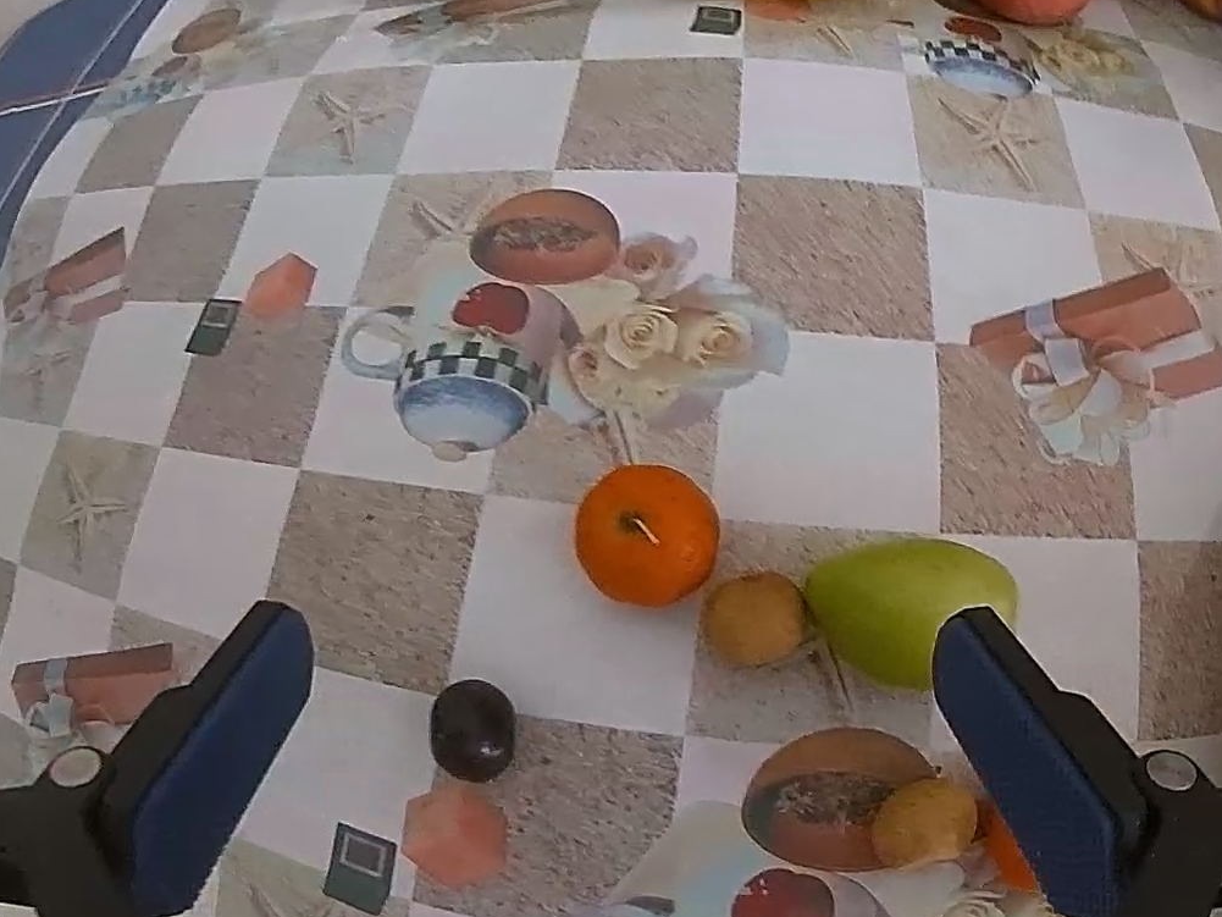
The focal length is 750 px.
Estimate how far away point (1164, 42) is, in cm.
27.2
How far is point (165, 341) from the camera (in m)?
0.264
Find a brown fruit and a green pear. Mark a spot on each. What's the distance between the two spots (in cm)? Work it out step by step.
Brown fruit: pixel (756, 616), depth: about 17.3 cm
Green pear: pixel (878, 598), depth: about 16.2 cm
Difference across the image: about 2.8 cm
Depth difference = 17.3 - 16.2 = 1.1 cm
Total distance = sqrt(difference across the image^2 + depth difference^2) = sqrt(2.8^2 + 1.1^2) = 3.0 cm
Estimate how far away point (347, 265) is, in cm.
26.6
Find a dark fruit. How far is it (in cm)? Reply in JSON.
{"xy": [470, 725], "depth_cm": 17.0}
